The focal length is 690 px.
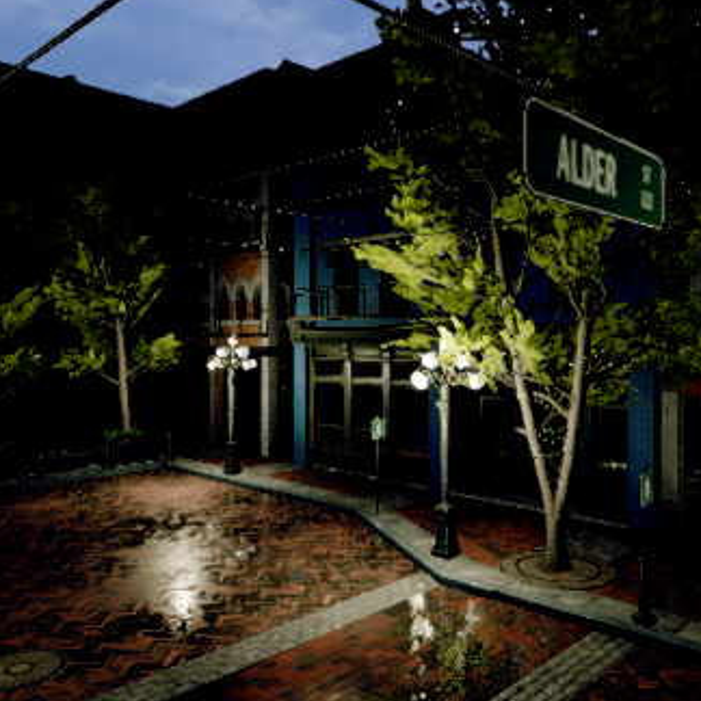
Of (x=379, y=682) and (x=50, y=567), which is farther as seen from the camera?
(x=50, y=567)

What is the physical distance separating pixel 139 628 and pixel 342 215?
41.0ft

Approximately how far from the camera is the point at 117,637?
30.0ft

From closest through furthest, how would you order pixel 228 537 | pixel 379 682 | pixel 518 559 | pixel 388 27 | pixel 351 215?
pixel 379 682 < pixel 388 27 < pixel 518 559 < pixel 228 537 < pixel 351 215

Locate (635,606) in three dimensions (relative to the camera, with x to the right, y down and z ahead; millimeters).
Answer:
(3924, 3501, 9308)

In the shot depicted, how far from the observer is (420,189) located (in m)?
9.84

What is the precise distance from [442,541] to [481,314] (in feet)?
13.2

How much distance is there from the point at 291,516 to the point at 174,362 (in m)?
8.51

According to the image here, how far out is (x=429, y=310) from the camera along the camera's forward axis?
13.2 m

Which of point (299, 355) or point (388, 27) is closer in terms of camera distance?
point (388, 27)

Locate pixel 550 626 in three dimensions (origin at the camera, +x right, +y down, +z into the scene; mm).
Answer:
(2677, 3640, 9076)

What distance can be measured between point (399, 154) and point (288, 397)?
1254cm

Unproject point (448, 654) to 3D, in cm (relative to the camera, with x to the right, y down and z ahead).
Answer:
(122, 366, 836)

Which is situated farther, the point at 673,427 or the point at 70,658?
the point at 673,427

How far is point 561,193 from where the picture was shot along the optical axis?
3598mm

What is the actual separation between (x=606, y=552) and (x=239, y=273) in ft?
49.4

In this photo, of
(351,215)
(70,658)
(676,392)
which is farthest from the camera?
(351,215)

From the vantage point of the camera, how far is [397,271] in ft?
38.9

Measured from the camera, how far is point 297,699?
293 inches

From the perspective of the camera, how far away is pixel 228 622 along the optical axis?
31.3 ft

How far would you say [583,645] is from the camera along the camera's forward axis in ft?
27.8

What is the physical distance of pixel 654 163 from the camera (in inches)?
175

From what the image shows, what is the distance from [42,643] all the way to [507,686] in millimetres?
5755
